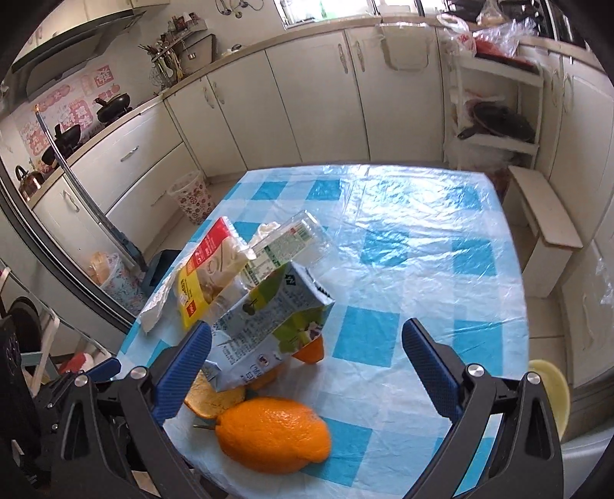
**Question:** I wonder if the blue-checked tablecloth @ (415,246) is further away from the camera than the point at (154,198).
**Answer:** no

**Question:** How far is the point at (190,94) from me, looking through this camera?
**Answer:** Roughly 98.0 cm from the viewpoint.

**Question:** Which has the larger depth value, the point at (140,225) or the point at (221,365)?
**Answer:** The point at (140,225) is further away.

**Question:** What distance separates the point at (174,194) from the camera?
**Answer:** Approximately 107.3 cm.

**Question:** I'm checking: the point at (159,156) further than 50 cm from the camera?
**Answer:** yes

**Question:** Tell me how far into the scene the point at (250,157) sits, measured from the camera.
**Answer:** It's 127.8 cm away.

